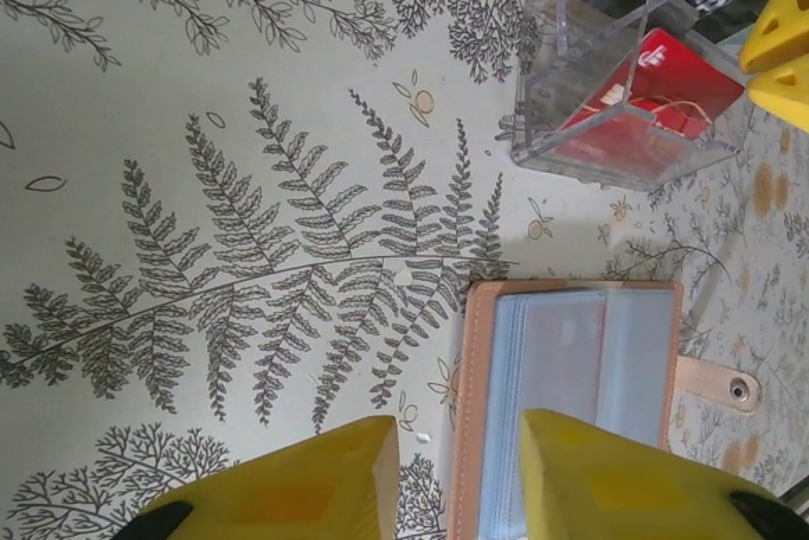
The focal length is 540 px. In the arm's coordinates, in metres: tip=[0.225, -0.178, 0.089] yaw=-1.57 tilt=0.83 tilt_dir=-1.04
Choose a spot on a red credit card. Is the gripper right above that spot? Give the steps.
Red credit card: at (677, 86)
Spot straight below the gripper: (269, 353)
Offset right in the picture ≈ 0.147 m
Offset up in the picture ≈ 0.083 m
Picture right, in the arm's axes = (cos(yaw), sin(yaw)) = (cos(-1.57), sin(-1.57)) = (0.001, -1.000)
Picture up, in the arm's axes = (-sin(yaw), cos(yaw)) = (1.000, 0.001)
Move = offset right · picture right + offset up · picture up = 0.147 · (0.001, -1.000) + 0.083 · (1.000, 0.001) = (0.083, -0.147) m
New position = tip + move = (0.225, -0.178) + (0.083, -0.147) = (0.308, -0.325) m
Distance to move = √(0.083² + (-0.147)²) = 0.169 m
Lined up (within 0.02 m)? 0.169 ≥ 0.02, so no
